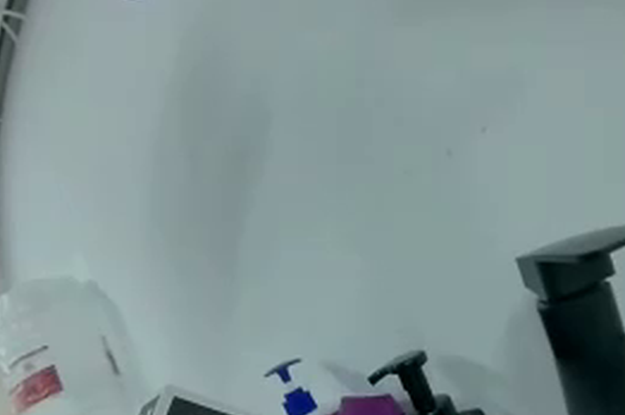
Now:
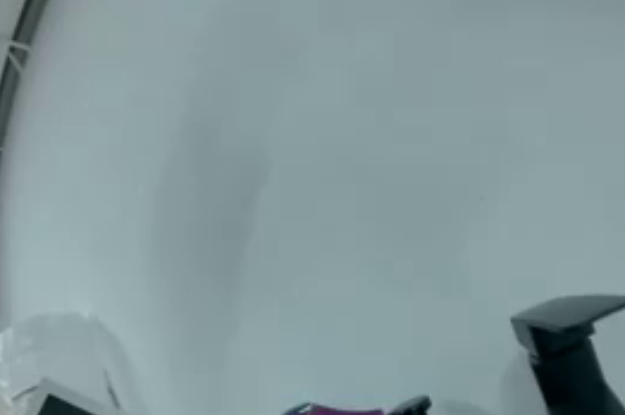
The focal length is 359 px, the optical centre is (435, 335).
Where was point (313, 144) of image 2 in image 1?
[301, 78]
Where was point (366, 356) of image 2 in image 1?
[358, 307]
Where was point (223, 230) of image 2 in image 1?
[210, 178]
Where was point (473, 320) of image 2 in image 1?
[474, 266]
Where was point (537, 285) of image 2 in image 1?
[547, 224]
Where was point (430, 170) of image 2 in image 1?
[427, 98]
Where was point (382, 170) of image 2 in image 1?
[374, 101]
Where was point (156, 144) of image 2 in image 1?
[144, 95]
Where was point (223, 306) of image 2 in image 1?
[212, 259]
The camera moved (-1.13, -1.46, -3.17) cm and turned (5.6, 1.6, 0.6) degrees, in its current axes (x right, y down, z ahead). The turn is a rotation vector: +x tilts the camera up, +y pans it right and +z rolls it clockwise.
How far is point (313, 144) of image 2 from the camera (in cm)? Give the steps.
Match in image 1: (301, 78)
Lens distortion: too large to triangulate
Estimated depth ≈ 33.6 cm
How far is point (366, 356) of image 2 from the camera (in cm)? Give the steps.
Match in image 1: (358, 307)
Lens distortion: small
Corrected for the turn = (358, 307) rotated by (-5.6, -1.6, -0.6) degrees = (348, 343)
Shift in x = 348 - 366 = -18 px
Pixels from centre = 348 - 435 = -87 px
Depth = (focal length × move right - pixels from centre × move ahead) / shift = (359 × (-1.13) - (-87) × (-3.17)) / (-18) = (-405.67 - 275.79) / (-18) = -681.46 / (-18) = 37.9 cm
